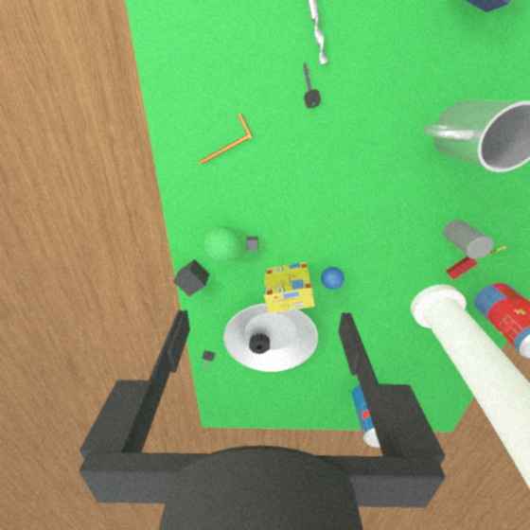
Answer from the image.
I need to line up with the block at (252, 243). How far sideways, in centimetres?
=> 2.3 left
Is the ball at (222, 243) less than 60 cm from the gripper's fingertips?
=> yes
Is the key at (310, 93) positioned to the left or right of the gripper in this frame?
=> right
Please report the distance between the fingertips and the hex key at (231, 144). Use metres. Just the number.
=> 0.317
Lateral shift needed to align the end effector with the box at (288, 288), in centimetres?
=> 3.4 right
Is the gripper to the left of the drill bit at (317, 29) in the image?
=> yes
